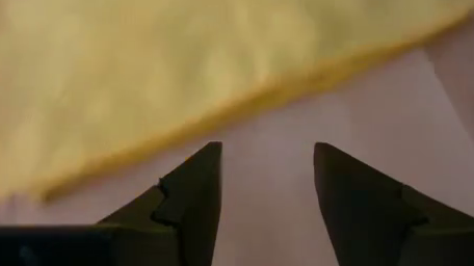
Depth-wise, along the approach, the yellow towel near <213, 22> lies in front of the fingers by 0.090m.
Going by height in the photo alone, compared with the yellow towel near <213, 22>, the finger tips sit lower.
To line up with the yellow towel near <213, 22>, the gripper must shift left.
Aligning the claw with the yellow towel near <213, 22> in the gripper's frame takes 0.024m left and 0.031m up.
